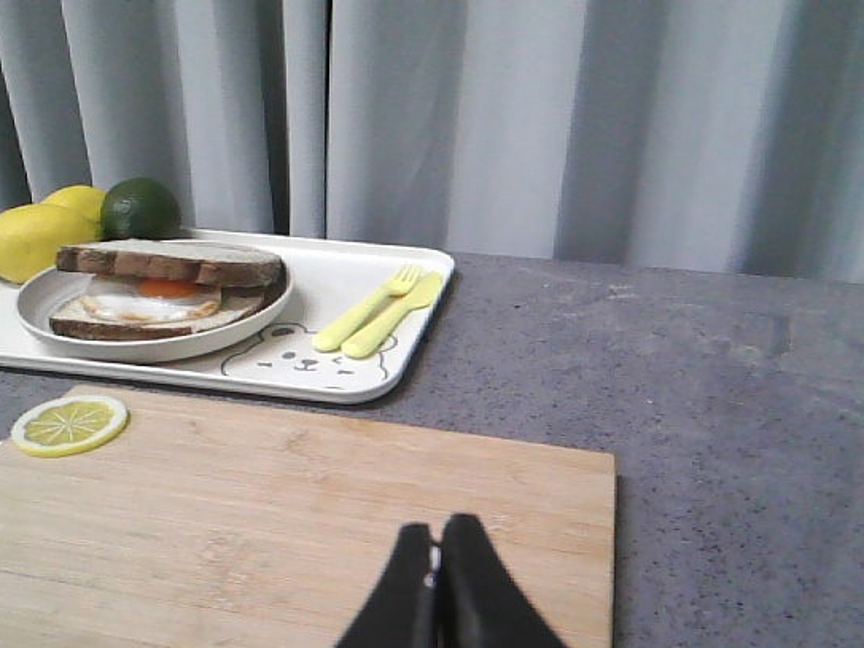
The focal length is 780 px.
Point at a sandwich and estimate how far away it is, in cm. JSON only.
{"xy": [153, 290], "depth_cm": 57.5}
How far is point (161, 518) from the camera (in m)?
0.374
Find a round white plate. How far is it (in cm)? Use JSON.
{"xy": [46, 293], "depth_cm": 60.7}
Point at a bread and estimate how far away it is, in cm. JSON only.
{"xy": [212, 263], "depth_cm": 56.0}
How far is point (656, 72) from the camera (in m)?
0.674
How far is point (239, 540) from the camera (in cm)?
36.2
